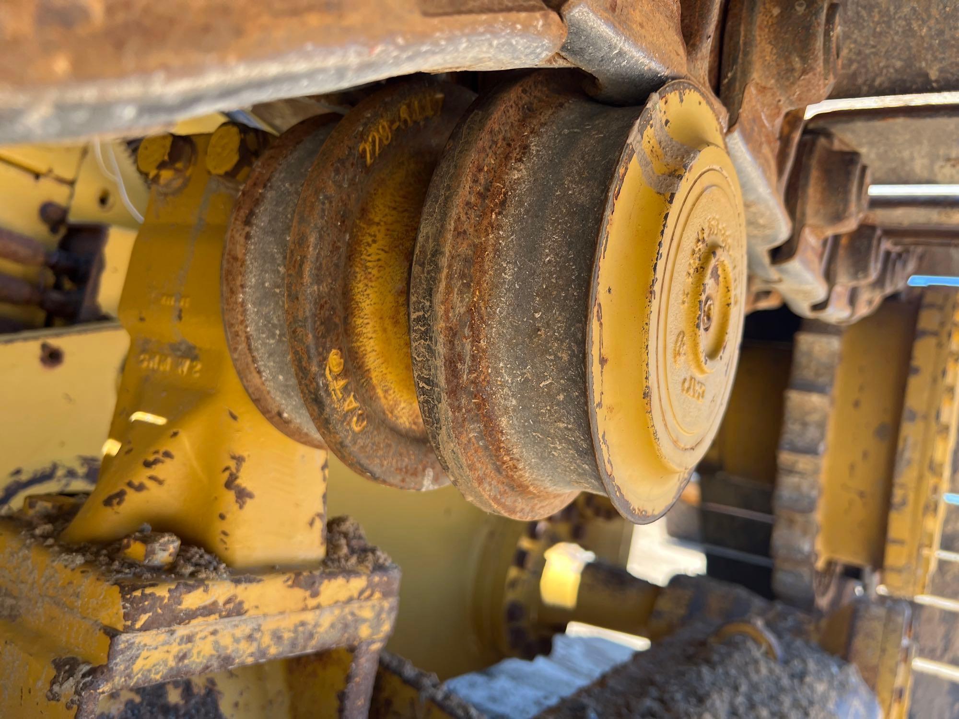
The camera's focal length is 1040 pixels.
the yellow hub cap actual length: 19.5 centimeters
the yellow hub cap observed depth: 45.4 centimeters
